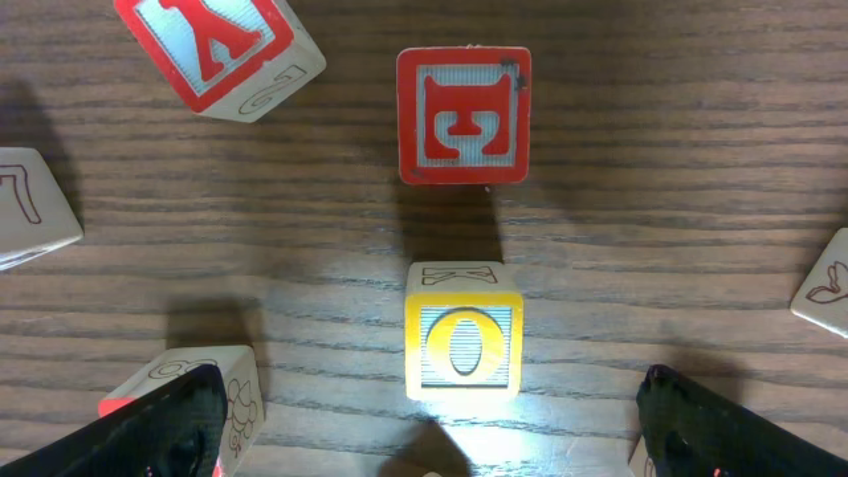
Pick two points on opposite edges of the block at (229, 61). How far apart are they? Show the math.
Physical size ≈ 4.1 cm
Edges: (154, 61), (325, 61)
Size in pixels = 325 - 154 = 171 px
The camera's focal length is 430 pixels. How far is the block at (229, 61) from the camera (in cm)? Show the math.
Depth = focal length * physical size / size in pixels = 430 * 4.1 / 171 = 10.3 cm
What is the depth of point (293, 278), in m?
0.136
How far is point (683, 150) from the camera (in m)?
0.127
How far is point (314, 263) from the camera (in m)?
0.135
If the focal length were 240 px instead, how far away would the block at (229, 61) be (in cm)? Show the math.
Depth = focal length * physical size / size in pixels = 240 * 4.1 / 171 = 5.8 cm
